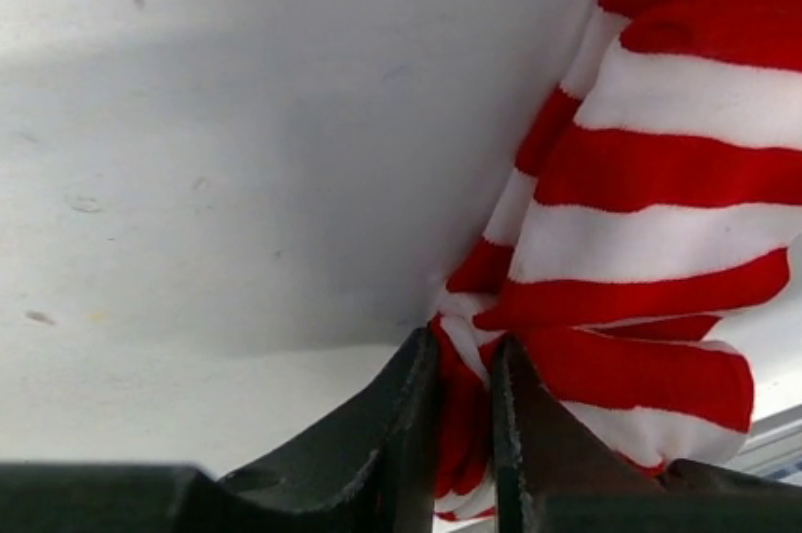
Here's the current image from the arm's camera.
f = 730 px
lateral gap to the socks at (707,181): 4 cm to the right
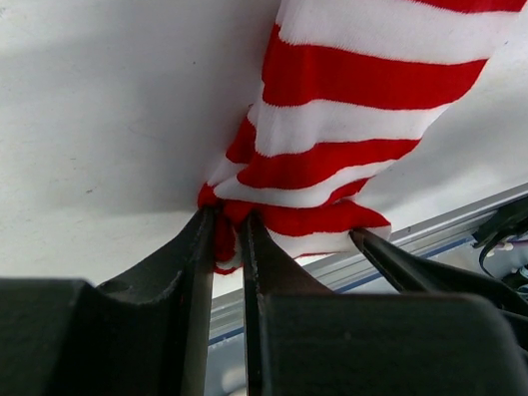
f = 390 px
lateral gap to the fabric at (367,77): 4 cm to the right
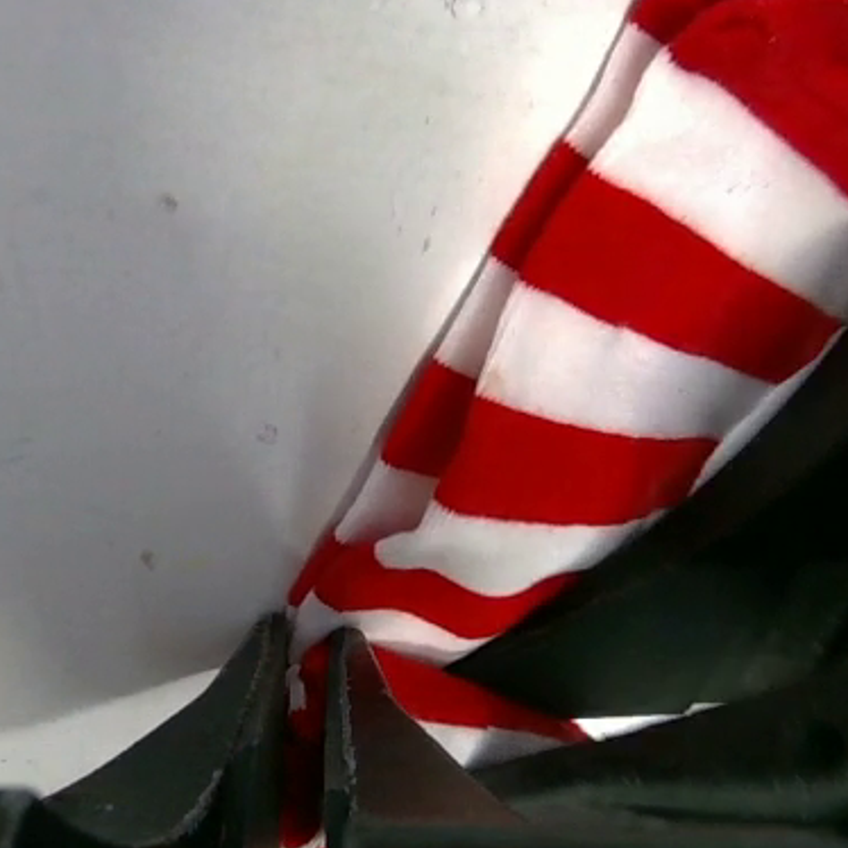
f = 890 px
lateral gap to the socks at (647,284): 5 cm to the right
